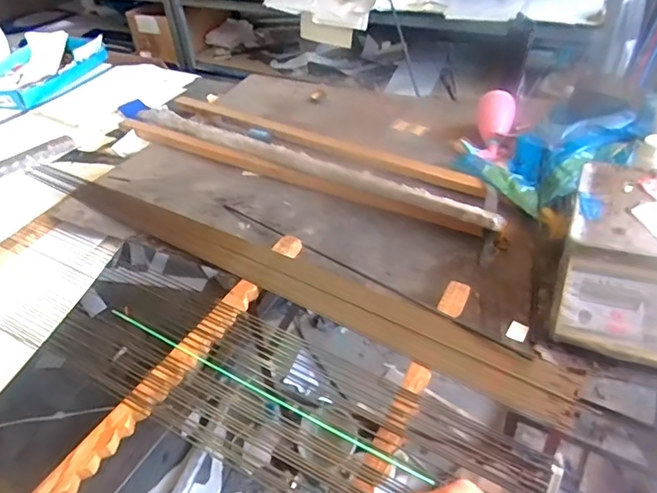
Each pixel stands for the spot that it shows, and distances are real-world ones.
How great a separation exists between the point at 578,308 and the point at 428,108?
28.85 inches

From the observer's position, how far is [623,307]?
26.41 inches

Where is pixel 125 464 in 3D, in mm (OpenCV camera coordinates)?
(-532, 571, 1360)

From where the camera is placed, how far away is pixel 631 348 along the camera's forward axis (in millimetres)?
657

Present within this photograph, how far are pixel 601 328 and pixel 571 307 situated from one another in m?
0.044

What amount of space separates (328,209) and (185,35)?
5.389 ft

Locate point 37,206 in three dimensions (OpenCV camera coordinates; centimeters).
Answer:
(-60.7, -8.4, 108.5)

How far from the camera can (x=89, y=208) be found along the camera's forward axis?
1.028 metres

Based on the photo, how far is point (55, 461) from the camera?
1596 millimetres

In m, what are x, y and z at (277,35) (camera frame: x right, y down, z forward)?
(-0.241, -0.991, 2.436)

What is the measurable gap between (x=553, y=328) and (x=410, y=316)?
0.193 m

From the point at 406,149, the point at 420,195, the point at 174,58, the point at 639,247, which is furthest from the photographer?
the point at 174,58

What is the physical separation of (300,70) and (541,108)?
51.69 inches

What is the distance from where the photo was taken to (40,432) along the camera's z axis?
1600 millimetres

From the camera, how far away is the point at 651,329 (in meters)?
0.652

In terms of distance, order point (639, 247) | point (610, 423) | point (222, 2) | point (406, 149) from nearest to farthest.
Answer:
point (639, 247)
point (406, 149)
point (610, 423)
point (222, 2)

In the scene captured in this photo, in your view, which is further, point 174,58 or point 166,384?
point 174,58

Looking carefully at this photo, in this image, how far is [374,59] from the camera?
6.865 ft

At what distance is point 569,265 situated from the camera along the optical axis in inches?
28.25

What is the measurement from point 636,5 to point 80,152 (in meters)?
1.530

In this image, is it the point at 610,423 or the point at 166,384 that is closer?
the point at 166,384

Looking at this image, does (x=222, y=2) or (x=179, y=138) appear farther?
(x=222, y=2)

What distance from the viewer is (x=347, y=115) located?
4.477 ft
